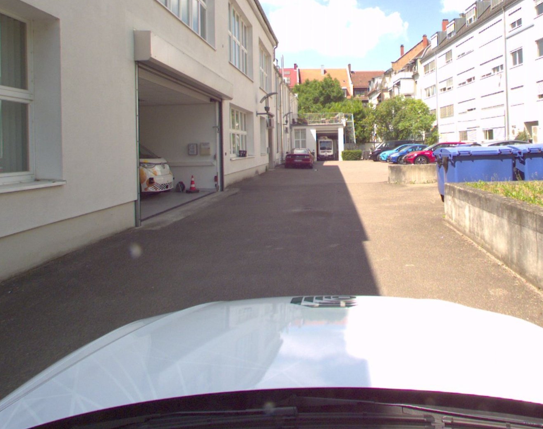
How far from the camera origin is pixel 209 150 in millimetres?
14162

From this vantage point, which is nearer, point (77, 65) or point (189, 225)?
point (77, 65)

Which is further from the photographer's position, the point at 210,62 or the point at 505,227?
the point at 210,62

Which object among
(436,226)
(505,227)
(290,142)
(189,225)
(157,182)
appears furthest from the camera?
(290,142)

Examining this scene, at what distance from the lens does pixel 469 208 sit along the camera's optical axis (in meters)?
5.66

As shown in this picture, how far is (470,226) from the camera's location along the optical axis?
5.69 m

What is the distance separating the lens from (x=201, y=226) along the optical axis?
8.05 meters

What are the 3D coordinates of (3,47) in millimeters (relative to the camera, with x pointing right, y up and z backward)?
(-3679, 2291, -5717)

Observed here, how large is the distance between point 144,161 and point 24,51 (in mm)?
6337

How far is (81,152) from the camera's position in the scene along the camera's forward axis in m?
6.43

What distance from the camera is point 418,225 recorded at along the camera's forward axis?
22.5 feet

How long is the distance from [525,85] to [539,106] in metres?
2.40

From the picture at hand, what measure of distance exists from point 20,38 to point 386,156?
99.5 ft

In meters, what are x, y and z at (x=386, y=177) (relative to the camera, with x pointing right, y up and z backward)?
(5.09, 1.55, -17.03)

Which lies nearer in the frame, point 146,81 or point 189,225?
point 189,225

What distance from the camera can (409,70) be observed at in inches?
2170

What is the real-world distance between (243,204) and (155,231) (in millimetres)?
3424

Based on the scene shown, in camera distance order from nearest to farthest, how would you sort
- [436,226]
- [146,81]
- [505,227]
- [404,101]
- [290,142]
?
1. [505,227]
2. [436,226]
3. [146,81]
4. [290,142]
5. [404,101]

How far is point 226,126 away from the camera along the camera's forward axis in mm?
14739

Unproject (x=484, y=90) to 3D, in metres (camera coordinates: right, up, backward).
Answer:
(20.01, 11.24, -34.22)

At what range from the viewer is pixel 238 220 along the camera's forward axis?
339 inches

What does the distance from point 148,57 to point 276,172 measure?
1499 centimetres

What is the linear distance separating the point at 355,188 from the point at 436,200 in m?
3.83
